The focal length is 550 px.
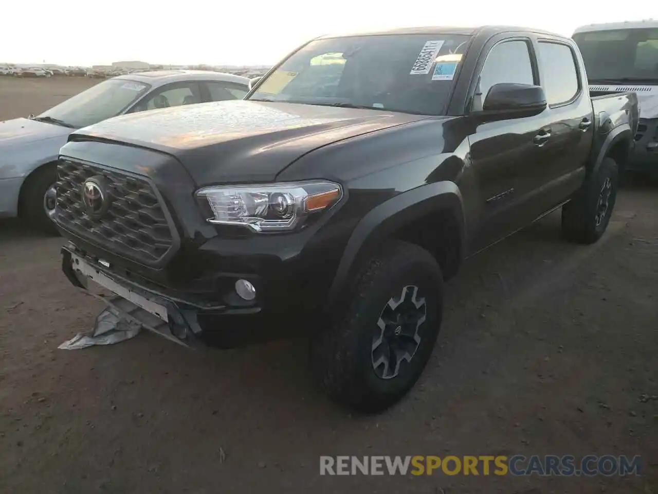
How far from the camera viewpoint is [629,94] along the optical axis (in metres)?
5.51

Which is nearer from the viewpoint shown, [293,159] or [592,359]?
[293,159]

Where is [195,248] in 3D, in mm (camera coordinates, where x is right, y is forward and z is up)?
(-536, 2219, -7)

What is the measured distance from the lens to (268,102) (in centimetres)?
366

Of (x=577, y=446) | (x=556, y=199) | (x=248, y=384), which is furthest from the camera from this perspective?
(x=556, y=199)

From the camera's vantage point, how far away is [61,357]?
3.30m

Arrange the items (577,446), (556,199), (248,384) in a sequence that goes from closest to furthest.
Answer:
(577,446), (248,384), (556,199)

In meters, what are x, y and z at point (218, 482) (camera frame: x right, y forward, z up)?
(-0.48, 2.40, -1.02)

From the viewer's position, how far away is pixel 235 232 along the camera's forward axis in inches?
86.5

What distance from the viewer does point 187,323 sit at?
2.28 m

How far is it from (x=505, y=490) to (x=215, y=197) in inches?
68.6

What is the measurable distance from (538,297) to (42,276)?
386 centimetres

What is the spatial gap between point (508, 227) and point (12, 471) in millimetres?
3070

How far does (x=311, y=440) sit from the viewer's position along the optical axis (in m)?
2.66

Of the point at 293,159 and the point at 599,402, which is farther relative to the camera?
the point at 599,402

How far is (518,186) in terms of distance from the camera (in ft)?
11.7

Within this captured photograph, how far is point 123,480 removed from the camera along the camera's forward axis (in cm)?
240

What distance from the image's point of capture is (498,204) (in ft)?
11.1

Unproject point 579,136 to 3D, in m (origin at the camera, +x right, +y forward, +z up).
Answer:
(1.94, 4.30, 0.86)

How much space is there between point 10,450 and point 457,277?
3.27 metres

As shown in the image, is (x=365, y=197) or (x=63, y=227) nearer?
(x=365, y=197)

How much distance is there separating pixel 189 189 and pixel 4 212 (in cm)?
370

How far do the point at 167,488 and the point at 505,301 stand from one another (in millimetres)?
2742
